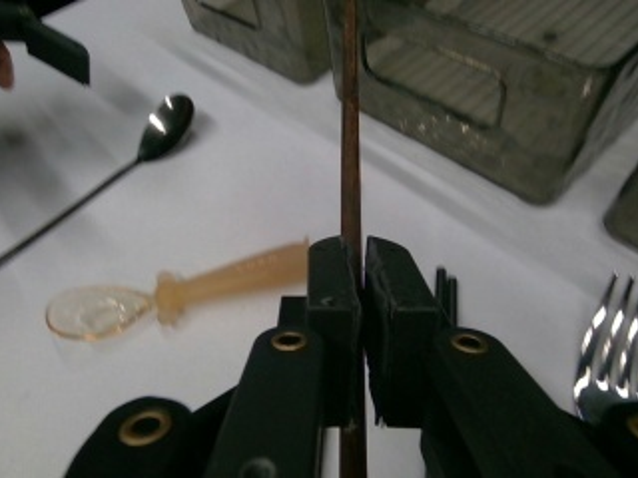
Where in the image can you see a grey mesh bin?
[529,90]

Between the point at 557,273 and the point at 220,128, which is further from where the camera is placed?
the point at 220,128

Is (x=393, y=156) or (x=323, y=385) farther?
(x=393, y=156)

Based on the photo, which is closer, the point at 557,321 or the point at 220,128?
the point at 557,321

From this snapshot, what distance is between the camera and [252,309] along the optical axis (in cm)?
20.4

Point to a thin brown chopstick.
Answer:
(347, 120)

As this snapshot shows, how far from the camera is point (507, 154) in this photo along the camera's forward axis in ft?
0.665

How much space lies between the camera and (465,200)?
0.723 ft

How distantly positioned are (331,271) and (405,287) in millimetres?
15

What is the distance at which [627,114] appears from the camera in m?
0.210

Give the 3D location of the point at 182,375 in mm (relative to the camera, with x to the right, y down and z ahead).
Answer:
(-60, 60, 190)

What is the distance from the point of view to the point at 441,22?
0.183 metres

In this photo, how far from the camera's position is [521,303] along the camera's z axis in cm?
18.5

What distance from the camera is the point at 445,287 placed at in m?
0.193

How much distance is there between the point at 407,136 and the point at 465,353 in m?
0.204

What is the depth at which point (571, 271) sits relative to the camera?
19.0 cm

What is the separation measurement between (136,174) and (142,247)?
0.061m

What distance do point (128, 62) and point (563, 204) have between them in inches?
13.25

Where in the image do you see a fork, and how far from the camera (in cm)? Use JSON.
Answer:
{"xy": [609, 339], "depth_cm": 17.0}

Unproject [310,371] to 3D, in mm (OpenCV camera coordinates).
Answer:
(-1, 18, 60)
